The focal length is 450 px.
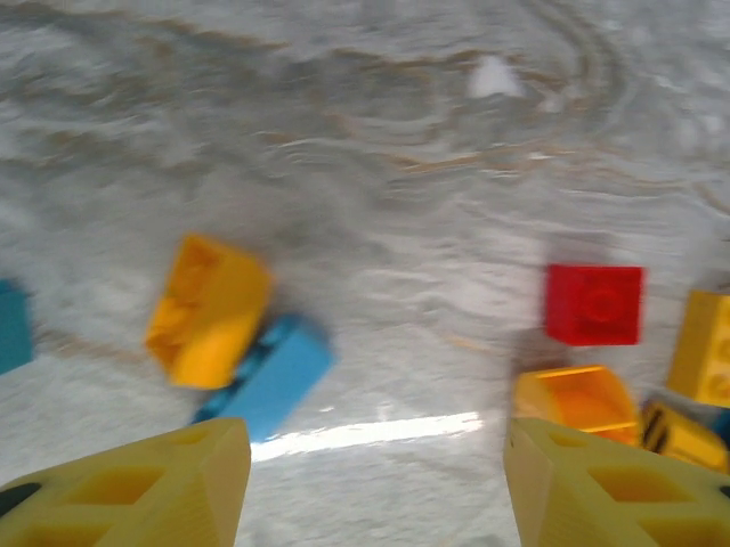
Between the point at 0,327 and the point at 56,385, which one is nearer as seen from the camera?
the point at 0,327

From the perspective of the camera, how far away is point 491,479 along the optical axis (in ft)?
0.666

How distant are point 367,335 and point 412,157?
77mm

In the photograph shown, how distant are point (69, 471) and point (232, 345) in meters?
0.090

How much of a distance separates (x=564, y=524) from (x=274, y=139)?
16.0 centimetres

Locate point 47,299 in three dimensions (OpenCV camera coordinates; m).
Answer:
(-0.128, 0.010, 0.175)

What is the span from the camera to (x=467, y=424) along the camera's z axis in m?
0.199

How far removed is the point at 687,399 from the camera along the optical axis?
210 millimetres

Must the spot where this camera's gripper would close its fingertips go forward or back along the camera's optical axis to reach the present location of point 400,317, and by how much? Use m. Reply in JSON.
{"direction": "forward", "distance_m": 0.098}

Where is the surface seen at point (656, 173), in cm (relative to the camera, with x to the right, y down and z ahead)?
(12.8, -4.5, 19.8)

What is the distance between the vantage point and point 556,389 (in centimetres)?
17.3

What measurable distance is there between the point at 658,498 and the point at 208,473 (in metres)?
0.069

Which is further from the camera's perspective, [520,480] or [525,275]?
[525,275]

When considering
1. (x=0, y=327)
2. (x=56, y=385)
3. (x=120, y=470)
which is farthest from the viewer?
(x=56, y=385)

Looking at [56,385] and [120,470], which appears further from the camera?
[56,385]

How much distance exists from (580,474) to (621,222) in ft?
0.538

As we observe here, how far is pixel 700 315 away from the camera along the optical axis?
197 millimetres

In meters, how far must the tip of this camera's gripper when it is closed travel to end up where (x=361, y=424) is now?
0.105

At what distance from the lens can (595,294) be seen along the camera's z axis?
0.579ft

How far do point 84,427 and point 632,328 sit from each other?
226 millimetres

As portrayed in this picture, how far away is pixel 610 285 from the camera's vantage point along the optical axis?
176mm

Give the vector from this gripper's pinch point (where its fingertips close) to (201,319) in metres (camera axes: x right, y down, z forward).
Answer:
(-0.057, -0.020, 0.055)

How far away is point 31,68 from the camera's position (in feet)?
0.546

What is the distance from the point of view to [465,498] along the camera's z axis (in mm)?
203

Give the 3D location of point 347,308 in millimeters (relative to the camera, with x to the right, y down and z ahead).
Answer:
(-10, 14, 188)

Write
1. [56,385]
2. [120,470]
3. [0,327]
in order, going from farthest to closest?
[56,385] → [0,327] → [120,470]

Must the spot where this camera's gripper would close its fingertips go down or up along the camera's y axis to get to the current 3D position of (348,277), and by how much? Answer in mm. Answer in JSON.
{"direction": "up", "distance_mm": 34}
